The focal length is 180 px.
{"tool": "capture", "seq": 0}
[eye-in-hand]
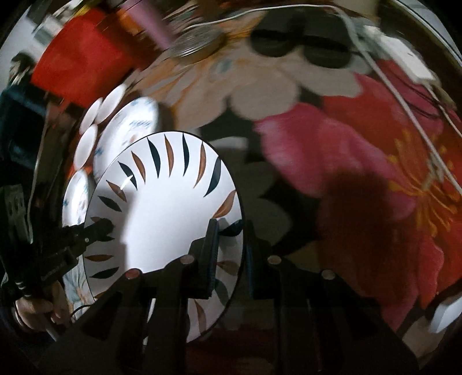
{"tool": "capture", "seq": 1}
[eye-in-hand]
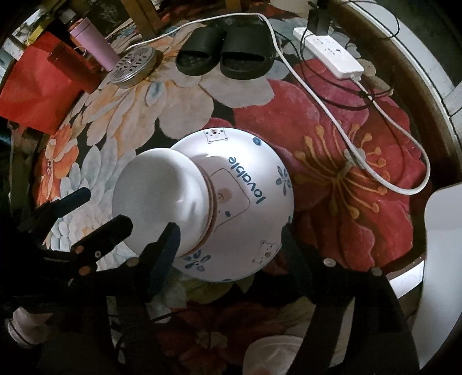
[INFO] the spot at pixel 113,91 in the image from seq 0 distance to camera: 13.4 inches
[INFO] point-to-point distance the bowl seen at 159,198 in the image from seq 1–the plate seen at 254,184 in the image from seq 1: 4.7 inches
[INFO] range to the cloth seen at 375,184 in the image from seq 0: 6.2 inches
